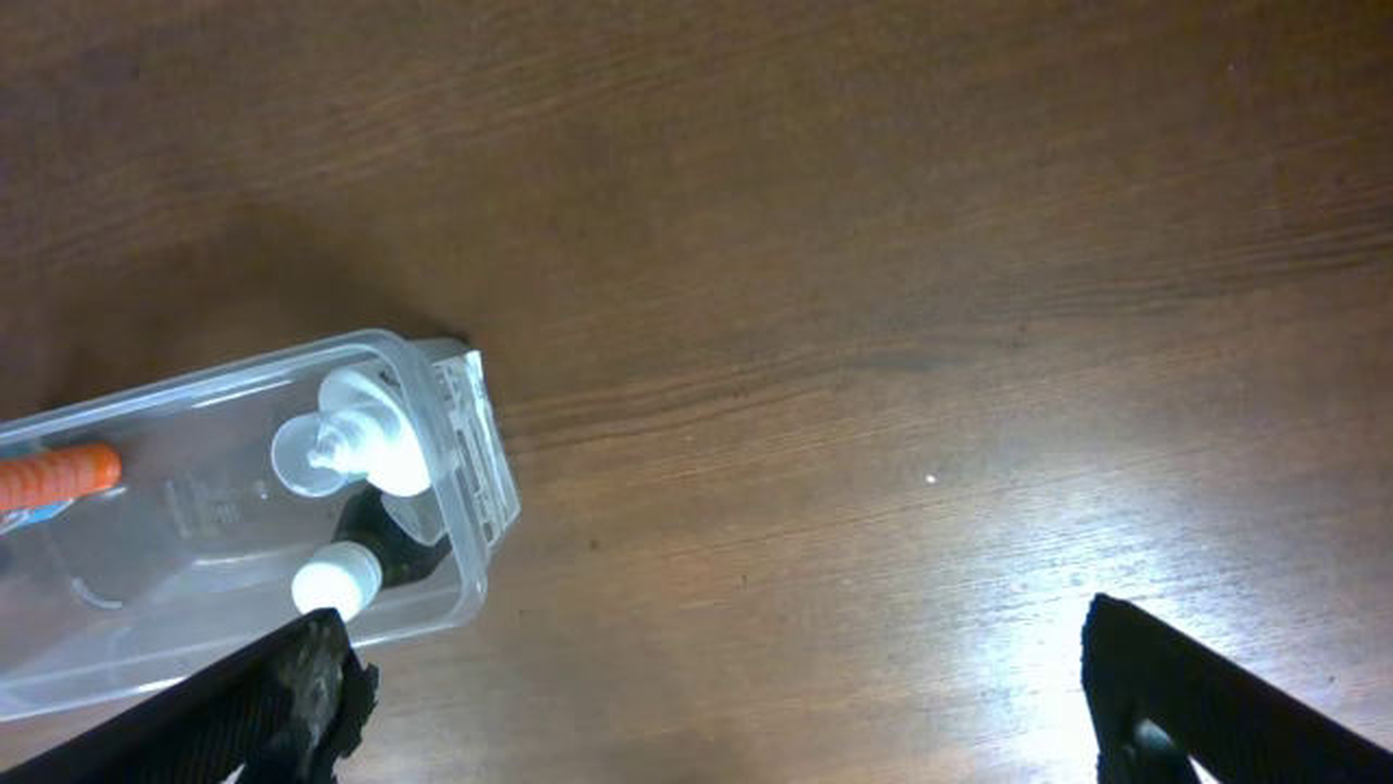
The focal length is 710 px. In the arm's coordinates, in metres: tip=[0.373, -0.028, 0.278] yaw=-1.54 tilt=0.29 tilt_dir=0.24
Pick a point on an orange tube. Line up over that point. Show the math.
Orange tube: at (59, 475)
Going straight down, the gripper lands at: (726, 377)
Error right in the picture ≈ -0.355 m
Error up in the picture ≈ -0.053 m
Picture right, in the arm's axes = (cos(yaw), sin(yaw)) = (cos(-1.54), sin(-1.54)) = (0.031, -1.000)
Picture up, in the arm's axes = (-sin(yaw), cos(yaw)) = (1.000, 0.031)
Move = error right · picture right + error up · picture up = -0.355 · (0.031, -1.000) + (-0.053) · (1.000, 0.031) = (-0.064, 0.353) m
New position = tip + move = (0.373, -0.028) + (-0.064, 0.353) = (0.309, 0.325) m
Length of the move = √((-0.064)² + 0.353²) = 0.359 m
Lined up to begin with (within 0.02 m)? 0.359 ≥ 0.02, so no
